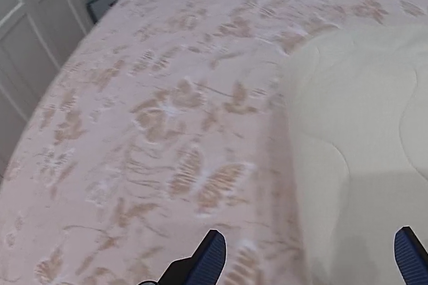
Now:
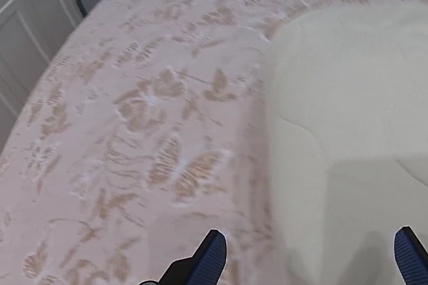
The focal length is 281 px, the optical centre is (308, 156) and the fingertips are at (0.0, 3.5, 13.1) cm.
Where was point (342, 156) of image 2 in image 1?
[365, 169]
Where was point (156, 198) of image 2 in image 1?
[178, 208]
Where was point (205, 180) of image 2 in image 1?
[228, 192]
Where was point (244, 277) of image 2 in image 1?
out of view
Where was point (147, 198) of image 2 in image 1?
[169, 208]
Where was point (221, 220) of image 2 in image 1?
[244, 231]
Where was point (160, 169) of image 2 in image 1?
[181, 180]
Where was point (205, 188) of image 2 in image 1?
[228, 200]
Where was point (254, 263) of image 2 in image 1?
[279, 273]
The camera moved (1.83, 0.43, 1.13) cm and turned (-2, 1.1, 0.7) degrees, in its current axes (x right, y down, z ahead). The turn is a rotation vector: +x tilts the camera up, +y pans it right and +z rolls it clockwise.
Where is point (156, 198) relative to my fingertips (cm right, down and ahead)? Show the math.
Match in image 1: (178, 208)
Lens distortion: too large to triangulate
Estimated depth ≈ 29.0 cm
Right of the camera ≈ -17.7 cm
Down from the camera ≈ 4.9 cm
Offset = (right, down, depth) - fingertips = (-17.7, 4.9, 29.0) - (0.0, 3.5, 13.1) = (-17.7, 1.4, 15.9) cm
Between the fingers? no
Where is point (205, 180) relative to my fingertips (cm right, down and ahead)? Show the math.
Match in image 1: (228, 192)
Lens distortion: too large to triangulate
Estimated depth ≈ 29.8 cm
Right of the camera ≈ -11.5 cm
Down from the camera ≈ 2.7 cm
Offset = (right, down, depth) - fingertips = (-11.5, 2.7, 29.8) - (0.0, 3.5, 13.1) = (-11.5, -0.8, 16.7) cm
Between the fingers? no
